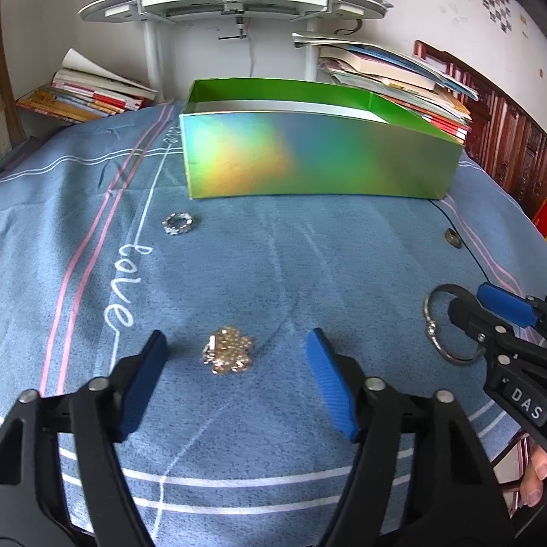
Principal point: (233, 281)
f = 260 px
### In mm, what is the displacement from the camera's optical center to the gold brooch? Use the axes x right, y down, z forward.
(-4, 39, 120)

